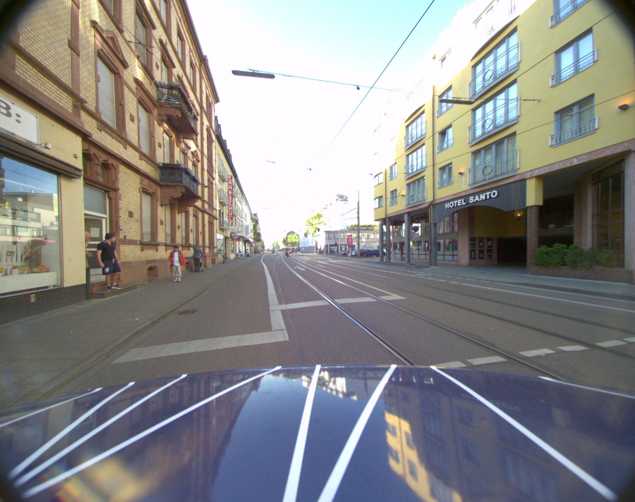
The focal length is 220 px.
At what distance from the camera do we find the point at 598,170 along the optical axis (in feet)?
32.4

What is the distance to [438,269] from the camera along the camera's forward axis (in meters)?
16.3

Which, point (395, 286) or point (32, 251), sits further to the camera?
point (395, 286)

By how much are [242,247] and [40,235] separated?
40.8 meters

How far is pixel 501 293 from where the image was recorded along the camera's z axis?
26.9 ft

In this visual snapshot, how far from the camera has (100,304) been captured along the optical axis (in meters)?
6.28

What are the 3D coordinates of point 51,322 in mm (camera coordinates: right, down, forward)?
(-5741, 1485, 4790)

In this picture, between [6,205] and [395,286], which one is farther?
[395,286]

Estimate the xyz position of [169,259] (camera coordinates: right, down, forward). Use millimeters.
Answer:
(-6739, 258, 10048)

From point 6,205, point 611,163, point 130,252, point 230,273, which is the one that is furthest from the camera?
point 230,273

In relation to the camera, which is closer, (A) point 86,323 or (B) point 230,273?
(A) point 86,323

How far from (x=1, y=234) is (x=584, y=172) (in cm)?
2037

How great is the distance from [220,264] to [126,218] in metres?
15.7

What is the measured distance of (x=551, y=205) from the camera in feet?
53.2

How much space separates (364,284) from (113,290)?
9.15m

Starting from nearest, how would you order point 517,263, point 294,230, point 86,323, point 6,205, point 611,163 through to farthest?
point 86,323, point 6,205, point 611,163, point 517,263, point 294,230

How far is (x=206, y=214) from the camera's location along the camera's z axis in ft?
60.2

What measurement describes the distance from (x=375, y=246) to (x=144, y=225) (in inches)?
1335

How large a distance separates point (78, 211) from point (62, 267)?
4.93ft

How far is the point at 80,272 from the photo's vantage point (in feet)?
19.5

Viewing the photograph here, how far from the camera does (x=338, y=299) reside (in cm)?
733

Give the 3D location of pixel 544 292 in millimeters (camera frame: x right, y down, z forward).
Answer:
(8503, 1478, 8402)

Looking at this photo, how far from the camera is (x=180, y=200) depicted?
12.8 metres
